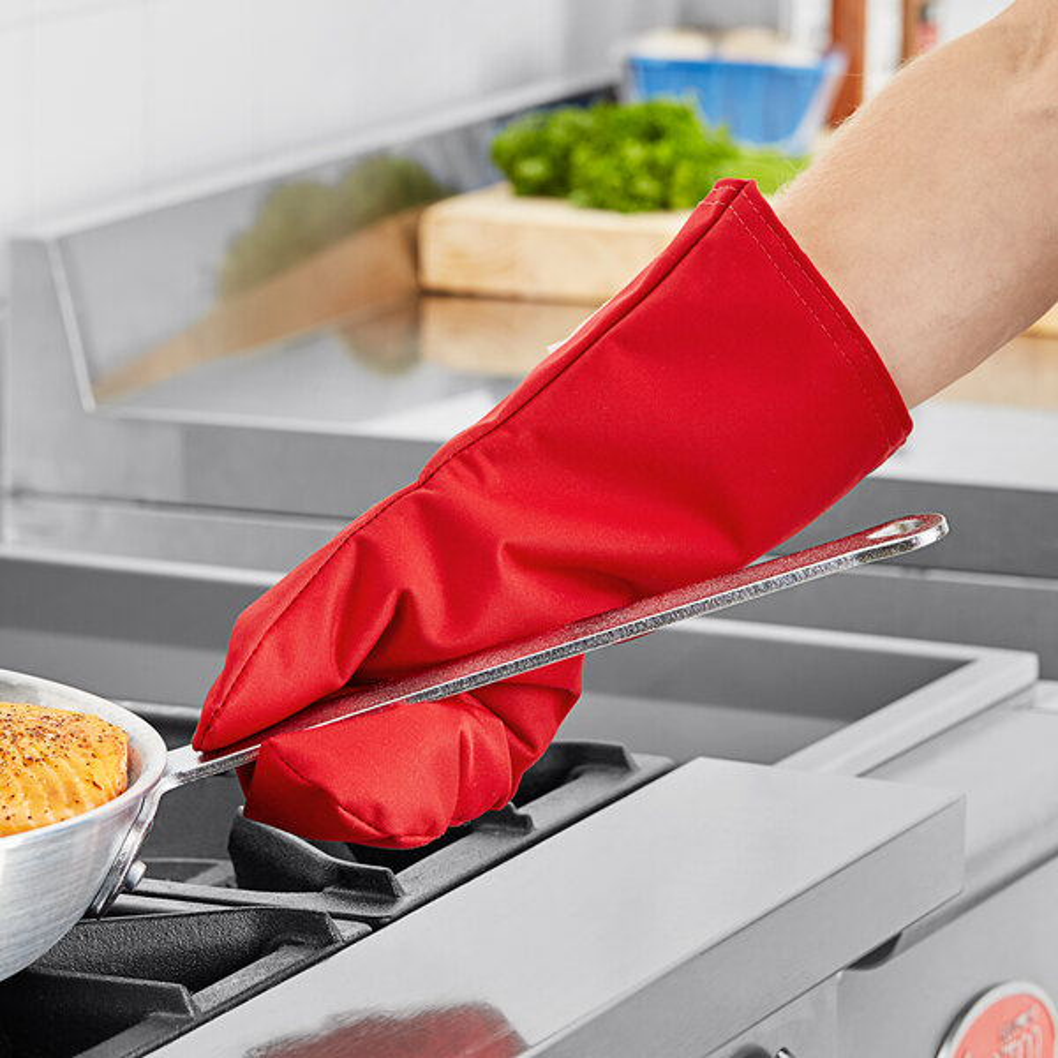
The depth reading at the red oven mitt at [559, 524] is 1.27 m.
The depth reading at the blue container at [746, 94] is 3.36 m.
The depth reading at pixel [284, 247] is 2.69 m.
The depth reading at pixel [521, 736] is 1.31 m.
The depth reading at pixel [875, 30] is 3.92 m.
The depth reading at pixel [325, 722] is 1.26 m.
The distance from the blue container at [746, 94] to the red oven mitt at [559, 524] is 2.14 m.
